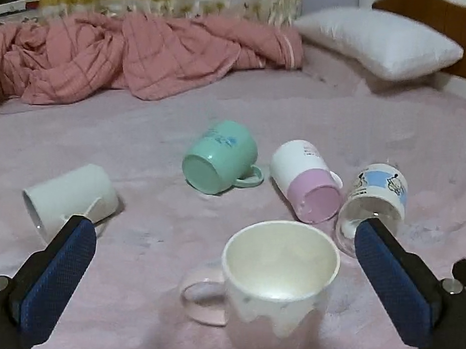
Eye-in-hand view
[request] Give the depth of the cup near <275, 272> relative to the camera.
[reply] 24.0 cm
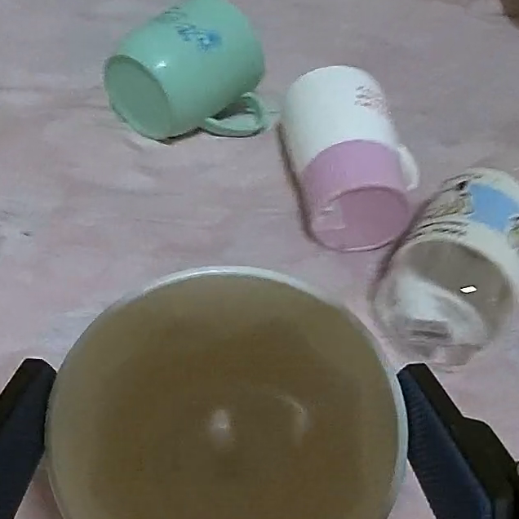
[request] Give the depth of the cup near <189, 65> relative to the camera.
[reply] 32.0 cm
